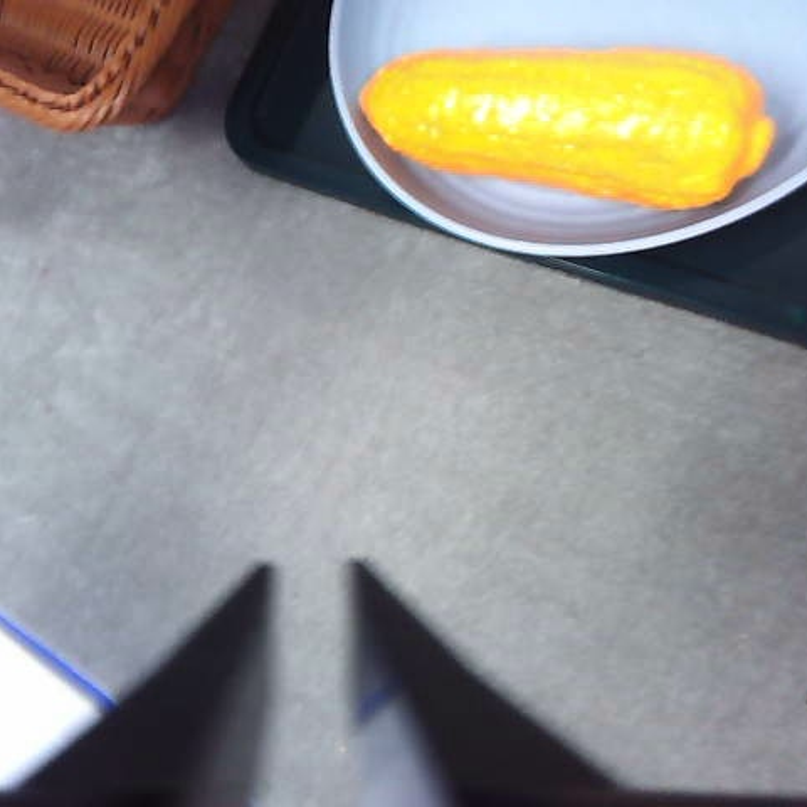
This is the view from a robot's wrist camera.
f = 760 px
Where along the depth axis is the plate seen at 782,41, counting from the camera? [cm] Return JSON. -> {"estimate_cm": 25.5}
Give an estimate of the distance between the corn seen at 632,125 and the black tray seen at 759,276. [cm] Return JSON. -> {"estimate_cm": 6.8}
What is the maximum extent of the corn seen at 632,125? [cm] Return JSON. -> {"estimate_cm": 13.5}
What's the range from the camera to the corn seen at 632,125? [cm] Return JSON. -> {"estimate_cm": 22.9}
